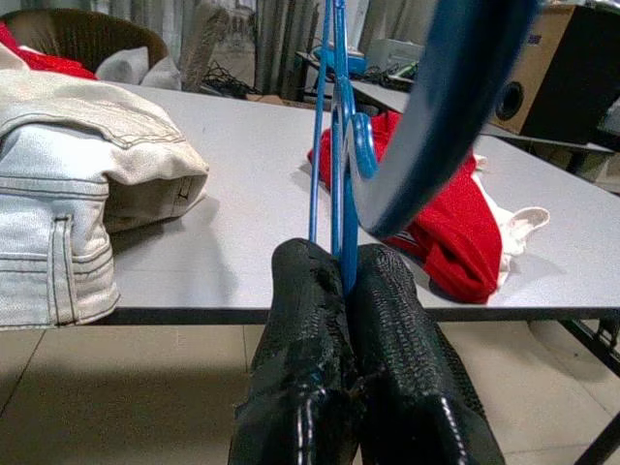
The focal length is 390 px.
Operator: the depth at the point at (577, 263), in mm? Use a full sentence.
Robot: In camera coordinates, the point at (577, 263) has a depth of 428 millimeters.
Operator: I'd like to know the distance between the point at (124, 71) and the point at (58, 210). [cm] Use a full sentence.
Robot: The vector from the point at (124, 71) to the point at (58, 210) has a length of 134.7 centimeters.
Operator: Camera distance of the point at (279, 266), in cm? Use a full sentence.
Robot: The distance between the lens and the point at (279, 266) is 8.2 centimeters.
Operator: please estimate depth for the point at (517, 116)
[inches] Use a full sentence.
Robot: From the lens, the point at (517, 116) is about 44.5 inches away.
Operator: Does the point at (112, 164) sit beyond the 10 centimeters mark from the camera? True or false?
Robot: true
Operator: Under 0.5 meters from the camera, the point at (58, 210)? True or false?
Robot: true
